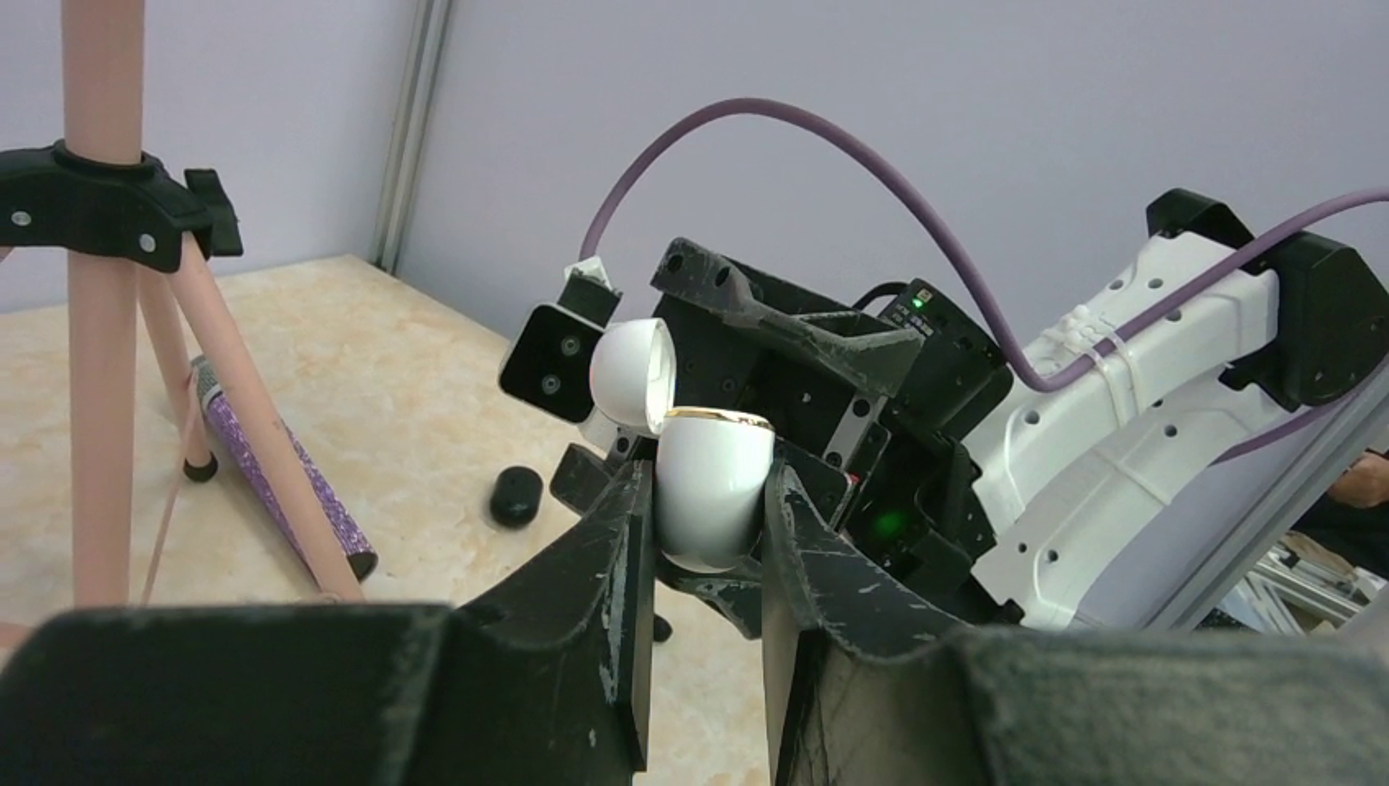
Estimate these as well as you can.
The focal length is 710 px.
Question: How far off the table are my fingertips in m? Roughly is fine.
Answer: 0.31 meters

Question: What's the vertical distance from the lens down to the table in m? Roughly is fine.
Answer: 0.39 meters

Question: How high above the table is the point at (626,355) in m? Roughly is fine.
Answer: 0.33 meters

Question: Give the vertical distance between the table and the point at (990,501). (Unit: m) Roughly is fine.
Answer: 0.25 meters

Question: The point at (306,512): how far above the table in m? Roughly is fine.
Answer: 0.17 meters

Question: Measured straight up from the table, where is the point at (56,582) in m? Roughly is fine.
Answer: 0.00 meters

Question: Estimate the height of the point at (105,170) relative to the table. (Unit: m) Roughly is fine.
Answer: 0.28 meters

